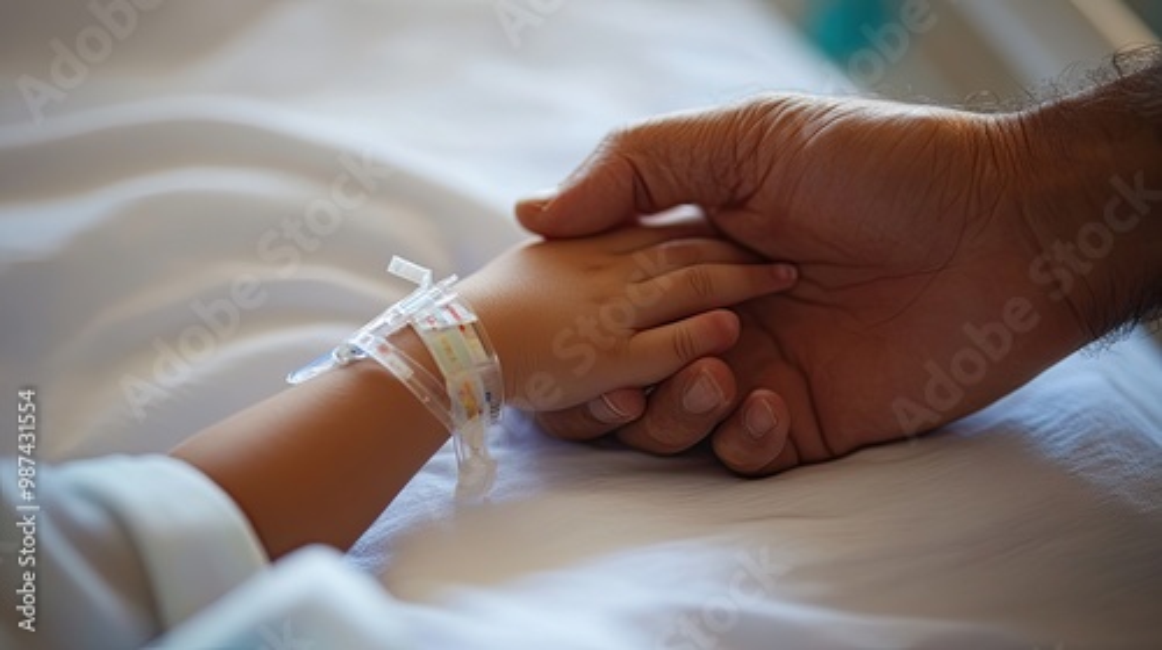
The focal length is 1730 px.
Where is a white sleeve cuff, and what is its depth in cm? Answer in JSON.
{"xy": [175, 528], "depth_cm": 65.3}
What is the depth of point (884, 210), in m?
0.81
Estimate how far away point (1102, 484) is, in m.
0.76
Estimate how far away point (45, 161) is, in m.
0.83
